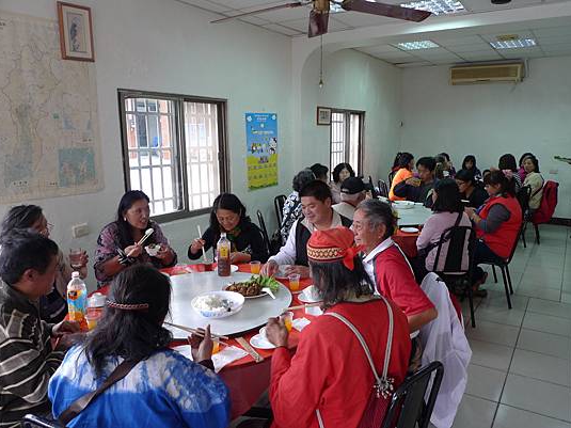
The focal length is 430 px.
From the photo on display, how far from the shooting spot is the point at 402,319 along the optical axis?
1.42m

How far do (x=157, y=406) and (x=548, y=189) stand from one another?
656 centimetres

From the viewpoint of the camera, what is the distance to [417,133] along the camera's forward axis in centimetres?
857

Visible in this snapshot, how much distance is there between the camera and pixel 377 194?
19.0 ft

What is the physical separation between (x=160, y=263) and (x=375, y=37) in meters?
3.50

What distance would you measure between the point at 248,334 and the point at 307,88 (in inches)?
170

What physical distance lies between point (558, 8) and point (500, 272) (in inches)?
111

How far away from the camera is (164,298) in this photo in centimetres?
126

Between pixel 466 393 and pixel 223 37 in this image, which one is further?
pixel 223 37

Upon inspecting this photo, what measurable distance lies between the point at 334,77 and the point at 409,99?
3.07 meters

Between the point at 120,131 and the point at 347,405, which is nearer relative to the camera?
the point at 347,405

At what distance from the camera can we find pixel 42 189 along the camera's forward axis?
294cm

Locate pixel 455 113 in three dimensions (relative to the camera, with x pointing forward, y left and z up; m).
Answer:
(8.17, -3.26, 1.93)

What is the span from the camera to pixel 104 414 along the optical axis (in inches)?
45.7

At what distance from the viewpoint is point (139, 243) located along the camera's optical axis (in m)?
2.66

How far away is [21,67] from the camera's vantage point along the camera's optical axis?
2.78 m

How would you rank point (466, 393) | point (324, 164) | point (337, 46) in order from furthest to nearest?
point (324, 164) > point (337, 46) > point (466, 393)

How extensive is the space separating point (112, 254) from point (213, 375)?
1768 millimetres

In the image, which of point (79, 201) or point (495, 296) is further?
point (495, 296)

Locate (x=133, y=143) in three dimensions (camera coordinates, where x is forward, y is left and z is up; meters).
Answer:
(3.72, 1.29, 0.60)

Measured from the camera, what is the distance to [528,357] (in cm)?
306

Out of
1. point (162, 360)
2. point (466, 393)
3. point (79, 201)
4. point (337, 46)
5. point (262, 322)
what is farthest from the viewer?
point (337, 46)

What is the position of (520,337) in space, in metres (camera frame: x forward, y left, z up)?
(3.35, -1.86, -0.98)
